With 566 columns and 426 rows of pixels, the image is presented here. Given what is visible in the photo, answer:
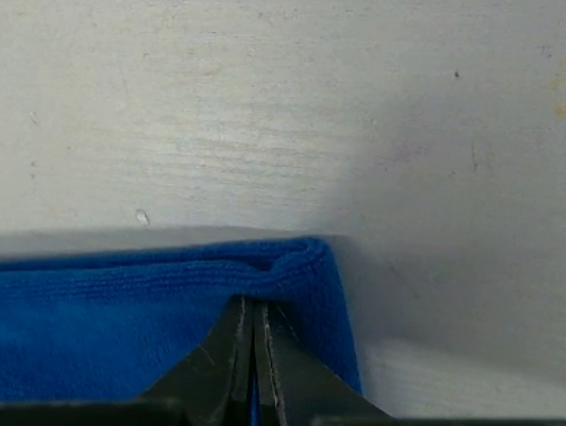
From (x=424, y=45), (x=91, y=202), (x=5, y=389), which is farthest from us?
(x=5, y=389)

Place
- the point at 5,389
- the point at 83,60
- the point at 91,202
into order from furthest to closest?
1. the point at 5,389
2. the point at 91,202
3. the point at 83,60

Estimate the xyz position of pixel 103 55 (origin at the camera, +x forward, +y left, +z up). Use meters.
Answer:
(0.141, 0.045, 0.039)

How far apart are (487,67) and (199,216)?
79 millimetres

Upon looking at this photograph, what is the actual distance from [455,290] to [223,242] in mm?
60

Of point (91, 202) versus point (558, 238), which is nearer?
point (558, 238)

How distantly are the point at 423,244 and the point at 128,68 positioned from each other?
8.3 cm

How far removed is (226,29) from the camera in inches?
4.99

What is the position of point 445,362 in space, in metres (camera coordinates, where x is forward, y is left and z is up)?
(0.145, -0.041, -0.038)

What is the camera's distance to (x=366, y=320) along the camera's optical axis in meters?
0.148

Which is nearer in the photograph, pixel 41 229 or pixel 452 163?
pixel 452 163

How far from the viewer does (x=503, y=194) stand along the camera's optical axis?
121 millimetres

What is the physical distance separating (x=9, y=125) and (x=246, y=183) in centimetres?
7.5

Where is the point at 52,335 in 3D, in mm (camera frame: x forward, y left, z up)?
(186, 77, -41)

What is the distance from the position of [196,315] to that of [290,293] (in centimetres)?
3.4

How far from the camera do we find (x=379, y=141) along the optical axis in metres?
0.125

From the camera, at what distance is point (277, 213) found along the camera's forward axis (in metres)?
0.143

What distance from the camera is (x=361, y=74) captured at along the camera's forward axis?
4.75 inches

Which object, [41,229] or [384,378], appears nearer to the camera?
[384,378]

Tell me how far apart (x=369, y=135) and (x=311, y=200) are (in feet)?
0.072

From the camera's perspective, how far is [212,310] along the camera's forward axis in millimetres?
157

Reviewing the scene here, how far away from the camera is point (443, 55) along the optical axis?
0.113 meters

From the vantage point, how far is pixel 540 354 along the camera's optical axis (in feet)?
0.440
